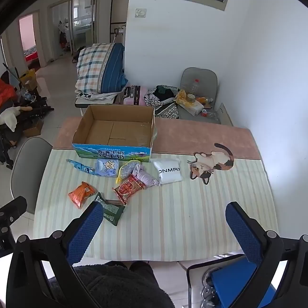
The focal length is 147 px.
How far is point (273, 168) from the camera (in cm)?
68.4
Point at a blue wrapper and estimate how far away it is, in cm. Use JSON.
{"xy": [80, 166], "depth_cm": 57.8}
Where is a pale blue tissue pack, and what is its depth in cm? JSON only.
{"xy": [106, 166], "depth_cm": 59.3}
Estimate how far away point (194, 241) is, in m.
0.516
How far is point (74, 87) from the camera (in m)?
2.057
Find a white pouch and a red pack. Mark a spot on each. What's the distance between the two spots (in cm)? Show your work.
White pouch: at (169, 170), depth ≈ 62.6 cm
Red pack: at (129, 187), depth ≈ 58.1 cm
Difference across the image ≈ 17.8 cm
Depth difference = 62.6 - 58.1 = 4.5 cm
Total distance = sqrt(difference across the image^2 + depth difference^2) = sqrt(17.8^2 + 4.5^2) = 18.4 cm
